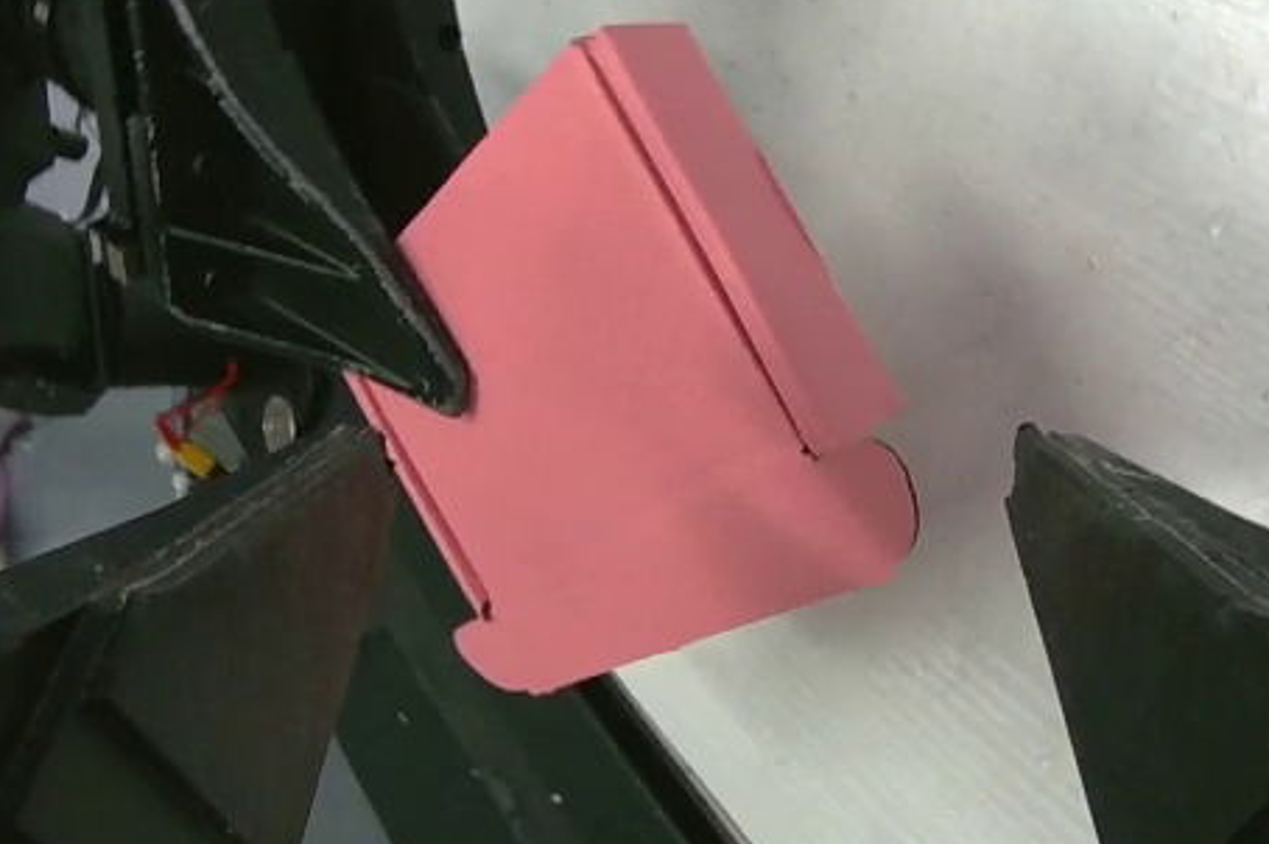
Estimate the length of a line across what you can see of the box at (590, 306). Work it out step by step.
True span ≈ 10.1 cm
Edge pixels: (512, 108), (720, 630)
Span in pixels = √((720 − 512)² + (630 − 108)²) = 562 px
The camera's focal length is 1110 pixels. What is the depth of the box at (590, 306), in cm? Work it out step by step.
Depth = focal length × true span ÷ span in pixels = 1110 × 10.1 ÷ 562 = 19.9 cm
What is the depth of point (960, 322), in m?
0.276
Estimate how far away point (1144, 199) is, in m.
0.245
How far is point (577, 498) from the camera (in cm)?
21.8
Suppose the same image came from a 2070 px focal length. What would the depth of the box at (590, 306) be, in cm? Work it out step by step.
Depth = focal length × true span ÷ span in pixels = 2070 × 10.1 ÷ 562 = 37.2 cm
